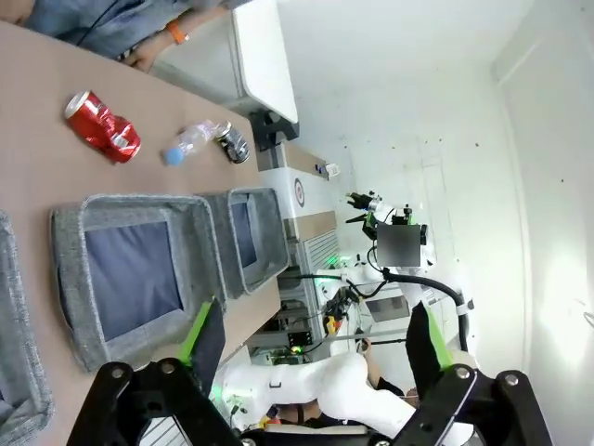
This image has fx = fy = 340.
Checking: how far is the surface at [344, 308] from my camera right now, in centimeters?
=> 221.6 centimeters.
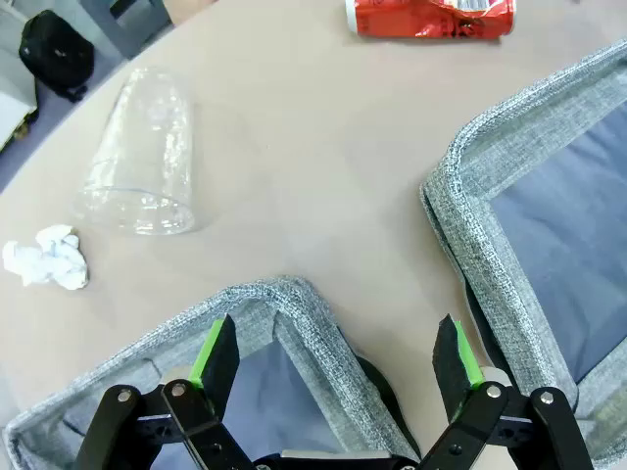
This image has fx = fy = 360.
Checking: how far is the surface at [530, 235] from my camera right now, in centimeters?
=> 21.4 centimeters.
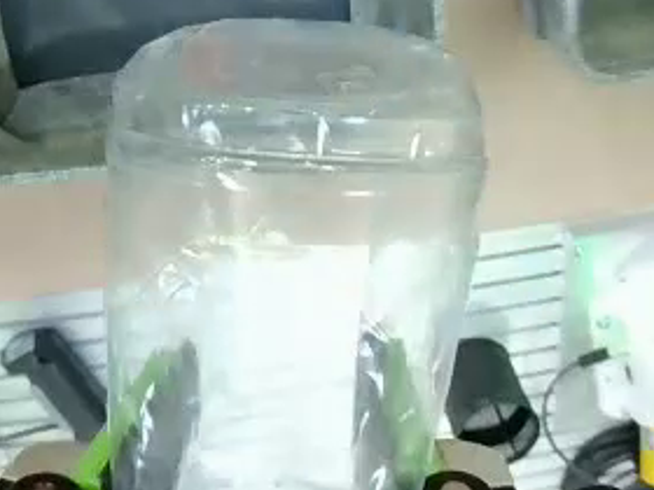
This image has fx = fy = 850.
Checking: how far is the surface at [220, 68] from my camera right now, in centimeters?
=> 10.9 centimeters.
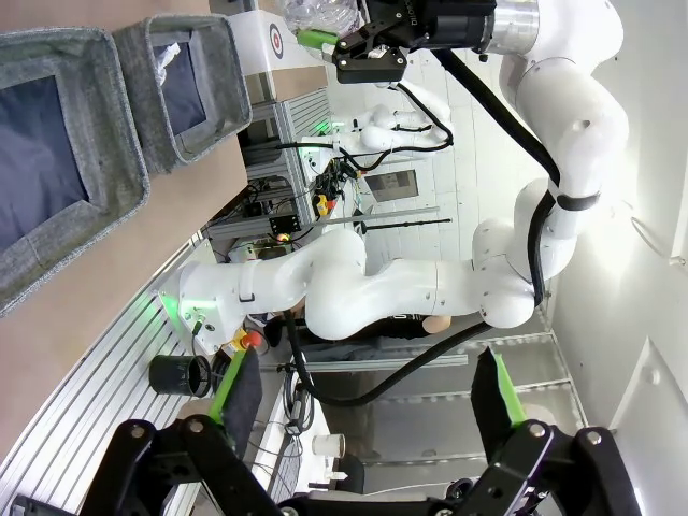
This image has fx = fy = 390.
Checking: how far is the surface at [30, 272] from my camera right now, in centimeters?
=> 30.0 centimeters.
